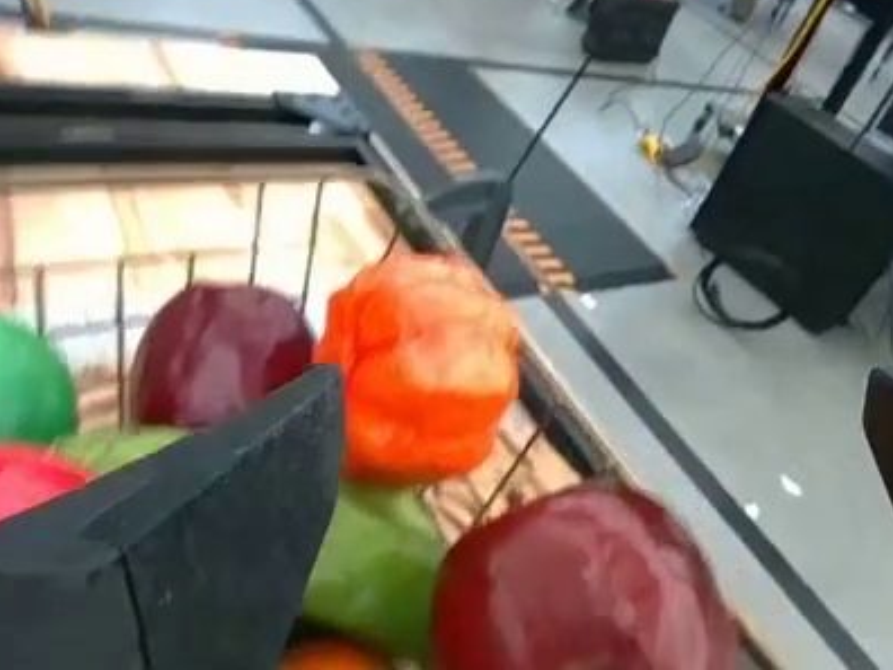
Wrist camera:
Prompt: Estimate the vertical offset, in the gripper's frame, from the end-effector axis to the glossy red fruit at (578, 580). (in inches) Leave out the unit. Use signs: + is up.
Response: -2.9

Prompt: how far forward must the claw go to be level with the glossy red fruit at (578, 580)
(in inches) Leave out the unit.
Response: 1.5

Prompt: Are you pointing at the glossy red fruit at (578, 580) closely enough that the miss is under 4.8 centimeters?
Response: No.

